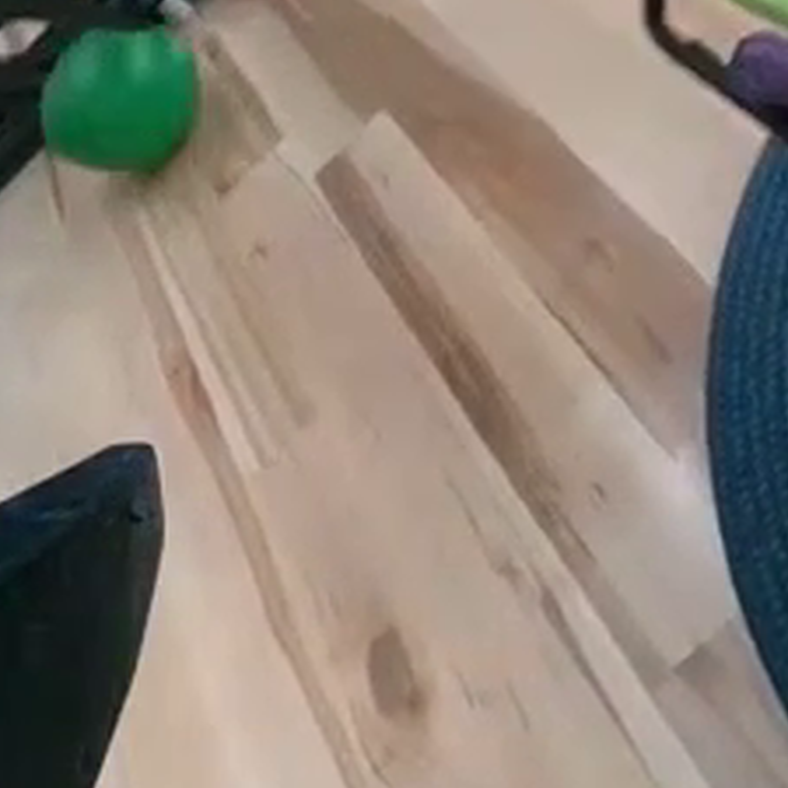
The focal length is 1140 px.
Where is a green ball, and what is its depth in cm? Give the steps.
Pixel: (120, 85)
Edge pixels: (43, 99), (197, 99)
Span in the image = 197 - 43 = 154 px
Real span: about 7.3 cm
Distance from the camera = focal length * real span / span in the image = 1140 * 7.3 / 154 = 54.0 cm
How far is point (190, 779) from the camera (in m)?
0.373
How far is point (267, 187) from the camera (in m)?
0.512
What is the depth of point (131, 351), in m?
0.512
